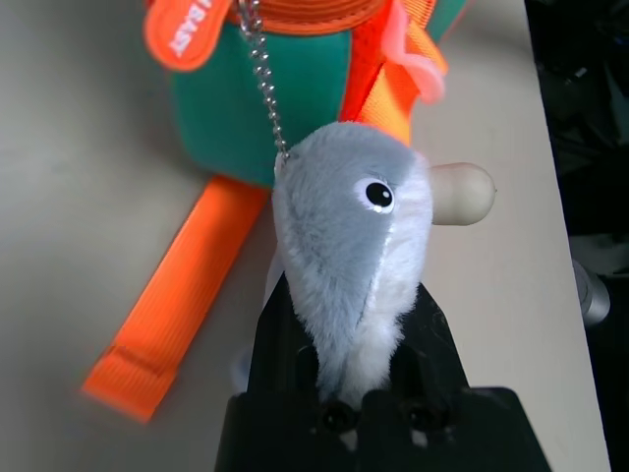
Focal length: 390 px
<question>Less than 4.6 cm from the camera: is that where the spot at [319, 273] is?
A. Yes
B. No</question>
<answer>B. No</answer>
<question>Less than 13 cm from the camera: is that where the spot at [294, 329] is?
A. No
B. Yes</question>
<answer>B. Yes</answer>
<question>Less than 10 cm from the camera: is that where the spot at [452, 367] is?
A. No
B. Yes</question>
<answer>B. Yes</answer>
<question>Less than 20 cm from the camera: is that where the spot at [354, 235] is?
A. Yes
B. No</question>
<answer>A. Yes</answer>
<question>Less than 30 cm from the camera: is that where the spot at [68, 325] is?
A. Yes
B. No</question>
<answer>A. Yes</answer>
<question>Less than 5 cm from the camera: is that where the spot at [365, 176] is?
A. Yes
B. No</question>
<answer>B. No</answer>
